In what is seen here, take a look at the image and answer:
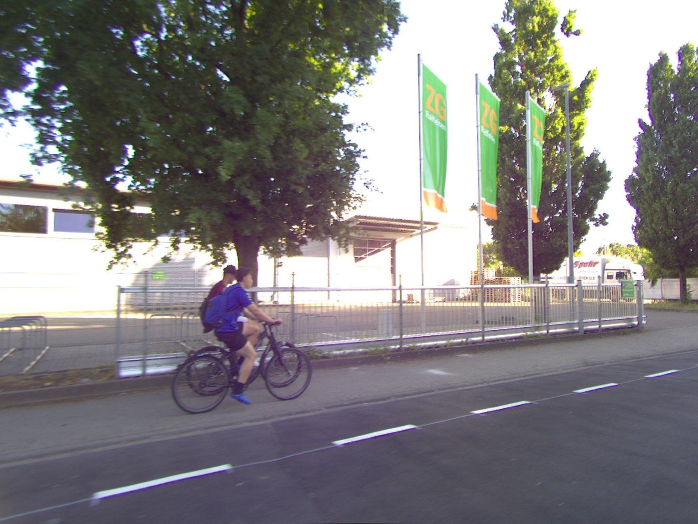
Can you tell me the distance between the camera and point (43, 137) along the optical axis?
6.37 meters

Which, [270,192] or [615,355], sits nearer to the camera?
[270,192]

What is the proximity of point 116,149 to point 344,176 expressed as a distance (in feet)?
12.7

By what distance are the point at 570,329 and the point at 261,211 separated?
9698 mm

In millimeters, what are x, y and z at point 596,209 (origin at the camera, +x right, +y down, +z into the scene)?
(9231, -1895, 15837)

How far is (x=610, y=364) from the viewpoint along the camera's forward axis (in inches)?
323

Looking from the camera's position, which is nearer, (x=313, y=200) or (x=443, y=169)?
(x=313, y=200)

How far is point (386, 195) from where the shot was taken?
3449 centimetres

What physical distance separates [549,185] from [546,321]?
5899 millimetres

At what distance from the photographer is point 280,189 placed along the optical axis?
351 inches

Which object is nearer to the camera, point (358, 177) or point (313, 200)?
point (358, 177)

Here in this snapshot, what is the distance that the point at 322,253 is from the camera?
3163 cm

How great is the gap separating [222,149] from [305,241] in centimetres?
351

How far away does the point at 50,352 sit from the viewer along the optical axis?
10.4 m

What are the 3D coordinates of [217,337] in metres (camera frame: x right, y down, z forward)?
(-1.76, 0.97, 5.79)

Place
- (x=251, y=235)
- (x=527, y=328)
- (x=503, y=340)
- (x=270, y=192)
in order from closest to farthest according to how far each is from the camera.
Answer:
(x=270, y=192) < (x=251, y=235) < (x=503, y=340) < (x=527, y=328)

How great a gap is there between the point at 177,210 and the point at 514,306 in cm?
872

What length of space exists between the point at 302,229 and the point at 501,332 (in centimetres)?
586

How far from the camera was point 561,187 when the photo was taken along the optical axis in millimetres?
15545

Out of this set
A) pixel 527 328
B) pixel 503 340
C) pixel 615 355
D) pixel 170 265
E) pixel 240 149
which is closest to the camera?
pixel 240 149

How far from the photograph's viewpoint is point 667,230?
23.1 m

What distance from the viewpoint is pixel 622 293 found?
1430 cm

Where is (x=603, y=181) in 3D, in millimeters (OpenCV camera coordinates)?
(9373, -2837, 15594)
